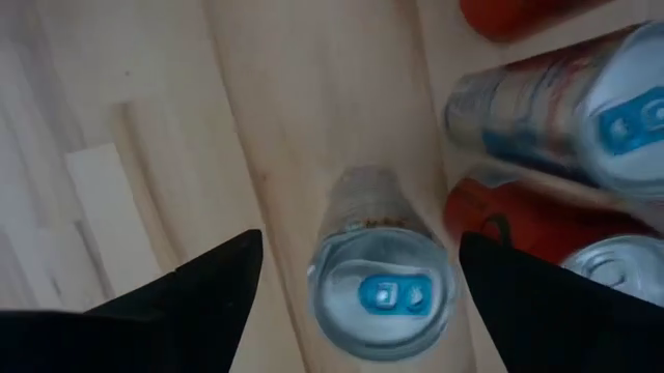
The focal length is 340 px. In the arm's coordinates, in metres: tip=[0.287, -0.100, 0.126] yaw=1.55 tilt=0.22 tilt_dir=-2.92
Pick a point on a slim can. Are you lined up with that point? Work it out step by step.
Slim can: at (593, 241)
Spot straight below the gripper: (365, 245)
Error right in the image ≈ 0.085 m
Error up in the image ≈ -0.003 m
Image right, in the arm's axes = (cos(yaw), sin(yaw)) = (cos(1.55), sin(1.55)) = (0.021, 1.000)
Image up, in the arm's axes = (-sin(yaw), cos(yaw)) = (-1.000, 0.021)
Move = error right × image right + error up × image up = 0.085 × (0.021, 1.000) + (-0.003) × (-1.000, 0.021) = (0.005, 0.085) m
New position = tip + move = (0.287, -0.100) + (0.005, 0.085) = (0.292, -0.015) m
Distance to move = √(0.005² + 0.085²) = 0.085 m
Lined up (within 0.02 m)? 0.085 ≥ 0.02, so no
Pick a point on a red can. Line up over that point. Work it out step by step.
Red can: at (496, 207)
Spot straight below the gripper: (365, 245)
Error right in the image ≈ 0.070 m
Error up in the image ≈ 0.000 m
Image right, in the arm's axes = (cos(yaw), sin(yaw)) = (cos(1.55), sin(1.55)) = (0.021, 1.000)
Image up, in the arm's axes = (-sin(yaw), cos(yaw)) = (-1.000, 0.021)
Move = error right × image right + error up × image up = 0.070 × (0.021, 1.000) + 0.000 × (-1.000, 0.021) = (0.001, 0.070) m
New position = tip + move = (0.287, -0.100) + (0.001, 0.070) = (0.288, -0.030) m
Distance to move = √(0.001² + 0.070²) = 0.070 m
Lined up before moving (within 0.02 m)? 0.070 ≥ 0.02, so no
